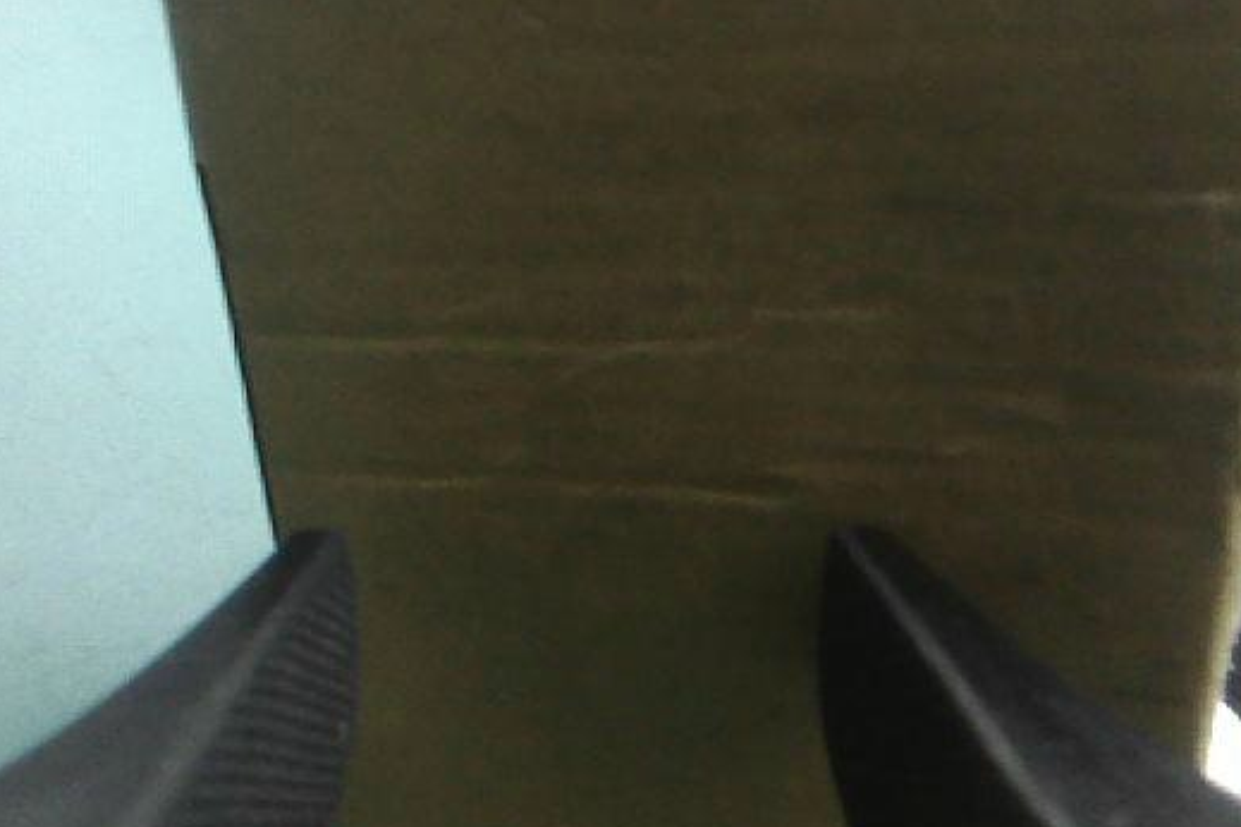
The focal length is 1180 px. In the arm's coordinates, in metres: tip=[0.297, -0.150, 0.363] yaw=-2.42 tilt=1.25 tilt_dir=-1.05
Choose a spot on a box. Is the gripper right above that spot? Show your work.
Box: at (742, 151)
Where the gripper would land: (411, 798)
Gap right in the picture ≈ -0.009 m (measured parallel to the ground, though from here the point appears right of the landing spot)
Gap up in the picture ≈ 0.025 m
Picture right, in the arm's axes = (cos(yaw), sin(yaw)) = (cos(-2.42), sin(-2.42)) = (-0.751, -0.661)
Picture up, in the arm's axes = (-sin(yaw), cos(yaw)) = (0.661, -0.751)
Move = gap right · picture right + gap up · picture up = -0.009 · (-0.751, -0.661) + 0.025 · (0.661, -0.751) = (0.023, -0.013) m
Target = tip + move = (0.297, -0.150) + (0.023, -0.013) = (0.320, -0.163) m
Length of the move = √(0.023² + (-0.013)²) = 0.026 m
Lined up (within 0.02 m)? 0.026 ≥ 0.02, so no
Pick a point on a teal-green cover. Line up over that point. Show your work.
Teal-green cover: at (3, 388)
Where the gripper would land: (411, 798)
Gap right in the picture ≈ -0.075 m
Gap up in the picture ≈ 0.248 m
Picture right, in the arm's axes = (cos(yaw), sin(yaw)) = (cos(-2.42), sin(-2.42)) = (-0.751, -0.661)
Picture up, in the arm's axes = (-sin(yaw), cos(yaw)) = (0.661, -0.751)
Move = gap right · picture right + gap up · picture up = -0.075 · (-0.751, -0.661) + 0.248 · (0.661, -0.751) = (0.220, -0.137) m
Target = tip + move = (0.297, -0.150) + (0.220, -0.137) = (0.517, -0.287) m
Length of the move = √(0.220² + (-0.137)²) = 0.259 m
Already lined up (within 0.02 m)? 0.259 ≥ 0.02, so no
